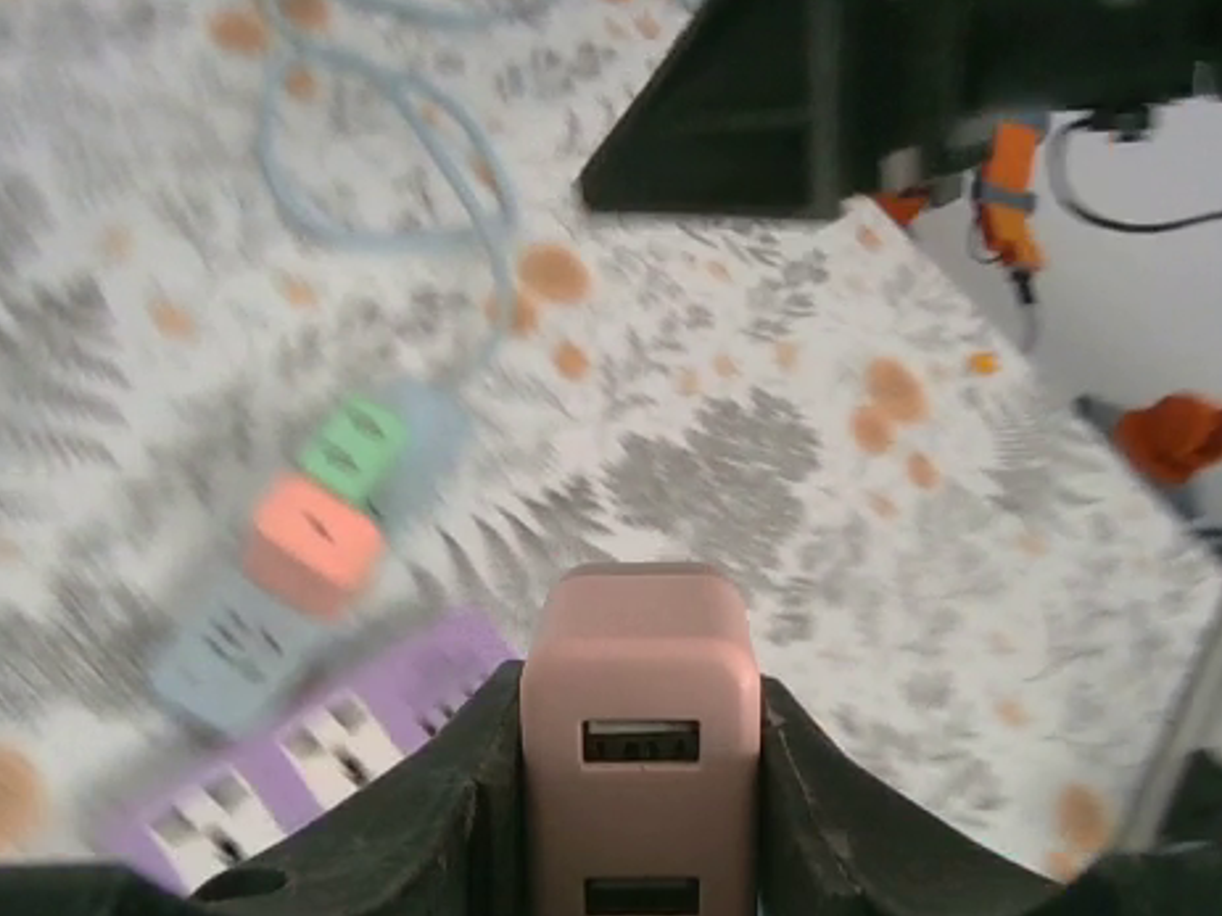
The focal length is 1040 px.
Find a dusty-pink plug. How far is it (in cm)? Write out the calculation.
Position in the image: (640, 769)
Opposite edges: (526, 773), (756, 773)
Span in the image = 756 − 526 = 230 px
Physical span ≈ 2.5 cm
Depth = focal length × physical span ÷ span in the image = 1040 × 2.5 ÷ 230 = 11.3 cm
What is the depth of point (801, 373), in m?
0.60
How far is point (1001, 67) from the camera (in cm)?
24.8
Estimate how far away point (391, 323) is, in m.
0.50
